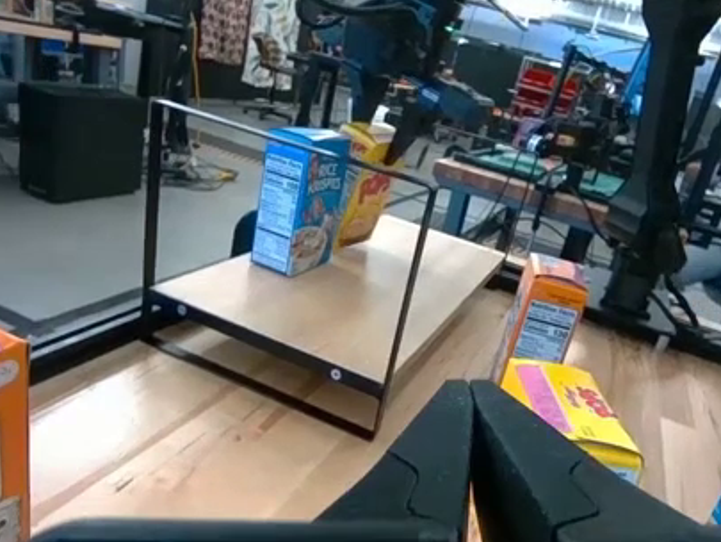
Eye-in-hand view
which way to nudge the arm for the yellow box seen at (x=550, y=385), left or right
Right.
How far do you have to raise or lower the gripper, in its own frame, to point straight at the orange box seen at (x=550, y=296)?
80 mm down.
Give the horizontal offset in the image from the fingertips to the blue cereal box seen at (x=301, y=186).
111 mm left.
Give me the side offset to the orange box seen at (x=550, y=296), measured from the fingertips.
82 mm right.
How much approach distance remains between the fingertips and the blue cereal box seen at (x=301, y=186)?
385 mm.
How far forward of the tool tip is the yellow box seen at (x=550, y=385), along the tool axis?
132 mm.
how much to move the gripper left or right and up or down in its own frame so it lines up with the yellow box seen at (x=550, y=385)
46 mm right / 64 mm down.
